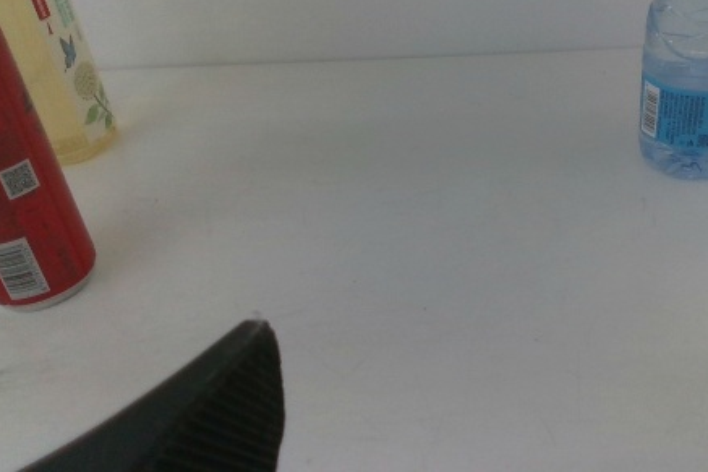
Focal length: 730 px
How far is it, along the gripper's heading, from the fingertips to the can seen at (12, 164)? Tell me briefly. Roughly 22 centimeters ahead of the tips.
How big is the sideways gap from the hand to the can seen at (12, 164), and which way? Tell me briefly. About 22 centimeters left, I think.
